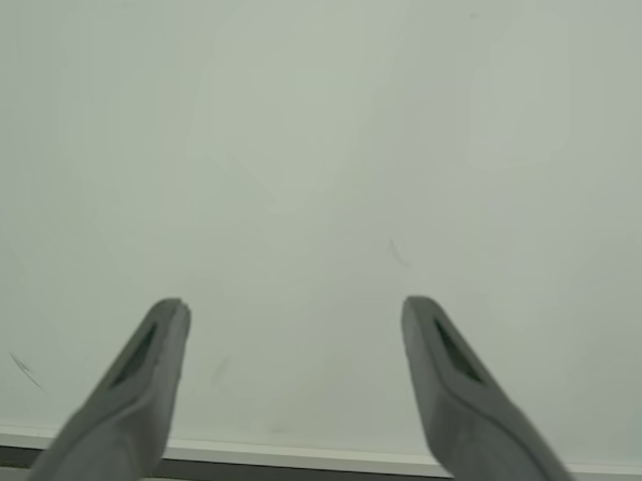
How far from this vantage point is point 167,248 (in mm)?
603

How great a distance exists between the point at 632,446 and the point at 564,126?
17.82 inches

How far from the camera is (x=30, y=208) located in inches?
23.06

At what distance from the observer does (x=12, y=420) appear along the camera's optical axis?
698 millimetres

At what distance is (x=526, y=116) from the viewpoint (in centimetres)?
55.2

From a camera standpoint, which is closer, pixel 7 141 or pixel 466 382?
pixel 466 382

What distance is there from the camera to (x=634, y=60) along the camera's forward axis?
1.746 feet

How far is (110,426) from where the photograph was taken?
2.97 inches

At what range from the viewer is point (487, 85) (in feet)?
1.774

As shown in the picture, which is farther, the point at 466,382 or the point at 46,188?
the point at 46,188

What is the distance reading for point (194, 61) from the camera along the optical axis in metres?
0.531

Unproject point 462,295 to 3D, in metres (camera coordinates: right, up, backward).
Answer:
(0.164, -0.064, -0.625)

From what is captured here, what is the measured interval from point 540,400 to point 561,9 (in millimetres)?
457

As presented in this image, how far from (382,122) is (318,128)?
0.066 m

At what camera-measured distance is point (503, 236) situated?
599 mm

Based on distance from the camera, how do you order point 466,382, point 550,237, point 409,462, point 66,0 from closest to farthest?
1. point 466,382
2. point 66,0
3. point 550,237
4. point 409,462

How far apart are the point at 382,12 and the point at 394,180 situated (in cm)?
16.5

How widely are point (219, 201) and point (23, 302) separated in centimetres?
29.2

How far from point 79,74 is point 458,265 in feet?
1.506

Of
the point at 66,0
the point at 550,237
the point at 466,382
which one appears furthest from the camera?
the point at 550,237

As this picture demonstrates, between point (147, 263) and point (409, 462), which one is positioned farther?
point (409, 462)

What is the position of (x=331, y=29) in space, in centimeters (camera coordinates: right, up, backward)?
(0.9, 20.4, -52.1)

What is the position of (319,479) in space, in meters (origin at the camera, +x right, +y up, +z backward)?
(-0.002, -0.339, -0.728)
